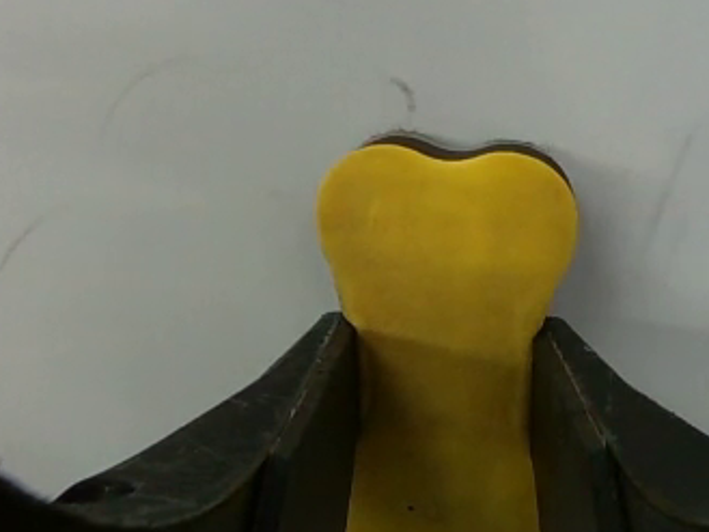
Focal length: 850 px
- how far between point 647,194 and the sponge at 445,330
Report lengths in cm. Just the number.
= 4.4
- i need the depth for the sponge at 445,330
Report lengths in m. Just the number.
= 0.133
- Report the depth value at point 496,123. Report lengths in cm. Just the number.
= 14.3
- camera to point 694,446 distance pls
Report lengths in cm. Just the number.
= 8.4
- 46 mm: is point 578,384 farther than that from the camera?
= yes
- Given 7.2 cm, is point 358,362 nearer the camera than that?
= no
